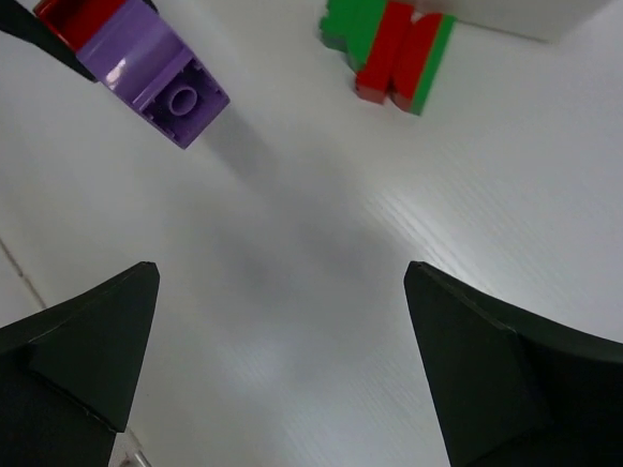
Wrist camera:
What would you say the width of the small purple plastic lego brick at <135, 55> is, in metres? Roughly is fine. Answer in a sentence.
The span of the small purple plastic lego brick at <135, 55> from edge to edge is 0.03 metres.
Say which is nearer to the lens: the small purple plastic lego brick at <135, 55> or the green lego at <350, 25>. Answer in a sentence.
Between the small purple plastic lego brick at <135, 55> and the green lego at <350, 25>, the one that comes first in depth is the small purple plastic lego brick.
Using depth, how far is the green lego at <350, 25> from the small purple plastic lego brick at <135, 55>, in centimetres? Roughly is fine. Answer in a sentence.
Taking depth into account, the green lego at <350, 25> and the small purple plastic lego brick at <135, 55> are 19 centimetres apart.
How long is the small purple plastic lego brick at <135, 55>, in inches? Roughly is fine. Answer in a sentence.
Physically, the small purple plastic lego brick at <135, 55> is about 2 inches in length.
